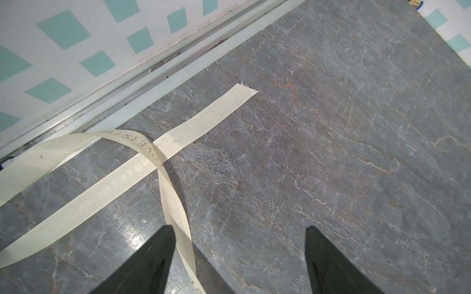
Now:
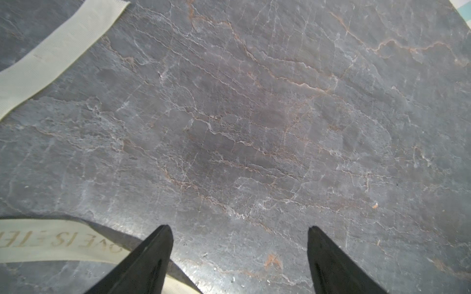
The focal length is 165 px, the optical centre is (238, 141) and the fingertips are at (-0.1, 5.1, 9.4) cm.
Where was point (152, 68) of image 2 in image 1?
[263, 133]
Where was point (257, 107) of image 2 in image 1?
[332, 175]
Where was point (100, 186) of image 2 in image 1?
[218, 211]
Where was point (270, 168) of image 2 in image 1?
[337, 227]
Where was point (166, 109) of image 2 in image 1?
[268, 164]
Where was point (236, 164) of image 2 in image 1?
[311, 217]
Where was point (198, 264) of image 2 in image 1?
out of view
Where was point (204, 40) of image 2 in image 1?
[299, 119]
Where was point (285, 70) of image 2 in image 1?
[355, 149]
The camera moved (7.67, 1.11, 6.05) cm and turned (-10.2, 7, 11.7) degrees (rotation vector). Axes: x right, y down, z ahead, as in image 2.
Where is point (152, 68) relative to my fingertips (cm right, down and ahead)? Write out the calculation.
Same point in image 1: (263, 133)
Lens distortion: small
Without the rotation = (263, 133) rotated by (10.2, -7, -11.7) degrees = (238, 100)
Shift in x = 238 - 152 = 86 px
Pixels from centre = 238 - 238 = 0 px
Depth = (focal length × move right - pixels from centre × move ahead) / shift = (165 × 7.67 - 0 × 6.05) / 86 = (1265.55 - 0) / 86 = 1265.55 / 86 = 14.7 cm
Right of the camera ≈ -7.7 cm
Down from the camera ≈ -6.2 cm
Offset = (right, down, depth) - fingertips = (-7.7, -6.2, 14.7) - (-0.1, 5.1, 9.4) = (-7.6, -11.3, 5.3) cm
Between the fingers? no
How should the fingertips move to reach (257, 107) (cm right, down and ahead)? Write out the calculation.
Same point in image 1: (332, 175)
Lens distortion: small
Without the rotation = (332, 175) rotated by (10.2, -7, -11.7) degrees = (308, 128)
Shift in x = 308 - 257 = 51 px
Pixels from centre = 308 - 238 = 70 px
Depth = (focal length × move right - pixels from centre × move ahead) / shift = (165 × 7.67 - 70 × 6.05) / 51 = (1265.55 - 423.5) / 51 = 842.05 / 51 = 16.5 cm
Right of the camera ≈ 1.9 cm
Down from the camera ≈ -3.2 cm
Offset = (right, down, depth) - fingertips = (1.9, -3.2, 16.5) - (-0.1, 5.1, 9.4) = (2.0, -8.3, 7.1) cm
Between the fingers? no
